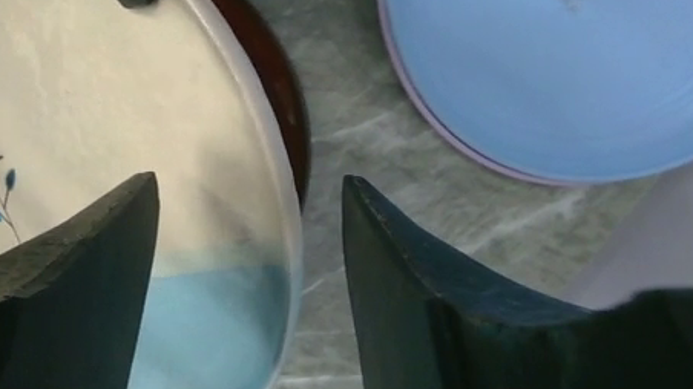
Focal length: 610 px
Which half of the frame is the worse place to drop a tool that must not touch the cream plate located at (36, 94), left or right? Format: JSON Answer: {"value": "left"}
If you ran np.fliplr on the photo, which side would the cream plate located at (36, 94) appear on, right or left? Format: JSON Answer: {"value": "right"}
